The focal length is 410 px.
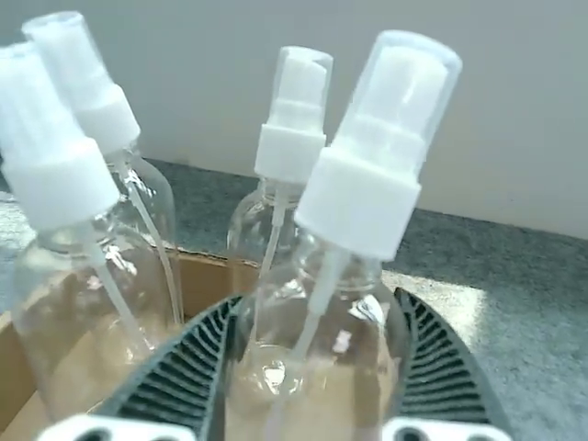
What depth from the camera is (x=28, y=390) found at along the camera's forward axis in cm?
17.0

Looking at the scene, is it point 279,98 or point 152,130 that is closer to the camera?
point 279,98

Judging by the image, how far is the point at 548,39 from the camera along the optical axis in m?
0.279

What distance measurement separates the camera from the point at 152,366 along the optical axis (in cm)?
8.8

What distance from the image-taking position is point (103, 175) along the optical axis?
10.8cm

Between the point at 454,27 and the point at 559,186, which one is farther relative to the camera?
the point at 559,186

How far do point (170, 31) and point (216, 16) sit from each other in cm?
4.1

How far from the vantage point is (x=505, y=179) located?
0.333 metres

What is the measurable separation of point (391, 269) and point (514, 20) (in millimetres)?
186

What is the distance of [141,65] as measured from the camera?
345mm

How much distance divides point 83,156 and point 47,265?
0.032 metres

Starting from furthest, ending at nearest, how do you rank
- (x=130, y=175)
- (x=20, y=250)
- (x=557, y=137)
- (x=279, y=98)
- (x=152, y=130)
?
(x=152, y=130), (x=557, y=137), (x=20, y=250), (x=130, y=175), (x=279, y=98)

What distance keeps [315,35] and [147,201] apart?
0.206 meters

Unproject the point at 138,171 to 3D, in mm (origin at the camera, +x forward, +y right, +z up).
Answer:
(159, -64, 19)

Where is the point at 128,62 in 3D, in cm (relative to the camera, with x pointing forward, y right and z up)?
(34.5, -14.6, 13.2)

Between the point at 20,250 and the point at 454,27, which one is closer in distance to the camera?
the point at 20,250

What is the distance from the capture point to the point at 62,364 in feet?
0.397

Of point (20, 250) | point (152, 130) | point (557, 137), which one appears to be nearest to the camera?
point (20, 250)

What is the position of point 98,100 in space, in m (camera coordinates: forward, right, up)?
(0.134, -0.066, 0.039)

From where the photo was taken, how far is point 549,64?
0.286m

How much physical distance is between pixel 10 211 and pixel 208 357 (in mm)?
271

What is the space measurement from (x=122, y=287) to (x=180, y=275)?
0.088m

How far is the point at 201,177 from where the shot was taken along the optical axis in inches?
14.40
